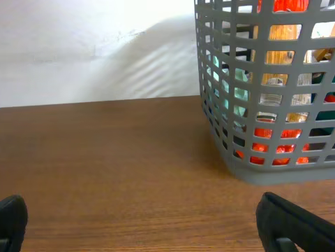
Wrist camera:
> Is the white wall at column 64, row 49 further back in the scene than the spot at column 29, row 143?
Yes.
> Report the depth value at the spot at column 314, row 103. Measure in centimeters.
25.1 centimeters.
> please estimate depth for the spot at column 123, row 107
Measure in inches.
22.7 inches.
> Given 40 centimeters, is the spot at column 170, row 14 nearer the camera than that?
No.
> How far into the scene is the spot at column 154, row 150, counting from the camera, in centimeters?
41.7 centimeters.
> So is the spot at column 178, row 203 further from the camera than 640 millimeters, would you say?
No.
